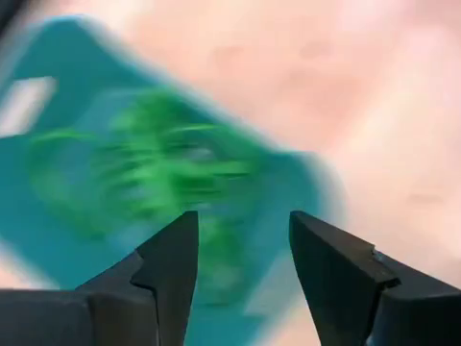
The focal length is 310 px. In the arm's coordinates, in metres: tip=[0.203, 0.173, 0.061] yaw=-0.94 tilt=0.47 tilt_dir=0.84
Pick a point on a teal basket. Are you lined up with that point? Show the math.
Teal basket: pixel (52, 211)
Going straight down, the gripper lands at: (247, 223)
Gap right in the image ~ -0.109 m
Gap up in the image ~ 0.007 m
Image right, in the arm's axes = (cos(yaw), sin(yaw)) = (cos(-0.94), sin(-0.94)) = (0.590, -0.808)
Image up, in the arm's axes = (-sin(yaw), cos(yaw)) = (0.808, 0.590)
Move = gap right * image right + gap up * image up = -0.109 * (0.590, -0.808) + 0.007 * (0.808, 0.590) = (-0.059, 0.092) m
Target = tip + move = (0.203, 0.173) + (-0.059, 0.092) = (0.144, 0.265) m
Distance to move = sqrt((-0.059)**2 + 0.092**2) = 0.109 m
Lined up (within 0.02 m)? 0.109 >= 0.02, so no
